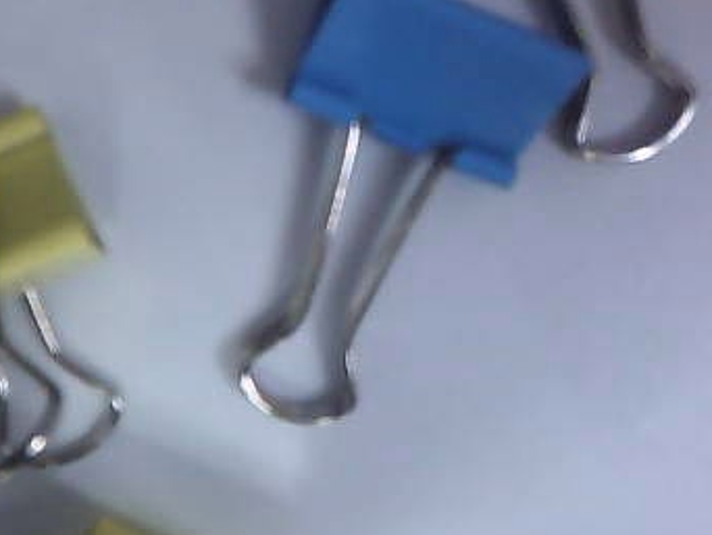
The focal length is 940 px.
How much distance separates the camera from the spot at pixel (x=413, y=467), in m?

About 0.110 m.

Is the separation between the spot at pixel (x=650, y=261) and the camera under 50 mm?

no

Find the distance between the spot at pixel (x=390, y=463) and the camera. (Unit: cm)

I'd say 11.0 cm.

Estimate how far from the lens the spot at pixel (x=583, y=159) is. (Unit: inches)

Looks like 4.1 in.

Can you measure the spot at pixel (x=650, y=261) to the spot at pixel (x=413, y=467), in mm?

36 mm or so.

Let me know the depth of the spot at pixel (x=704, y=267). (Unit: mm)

112 mm from the camera.

